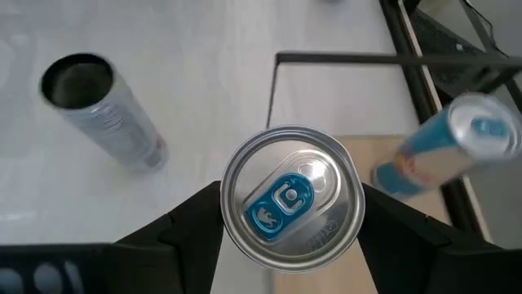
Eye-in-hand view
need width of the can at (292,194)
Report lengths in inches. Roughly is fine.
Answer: Somewhere near 2in.
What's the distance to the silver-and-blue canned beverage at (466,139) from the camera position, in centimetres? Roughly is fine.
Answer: Depth: 18cm.
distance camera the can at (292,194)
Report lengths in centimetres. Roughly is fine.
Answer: Roughly 9cm.
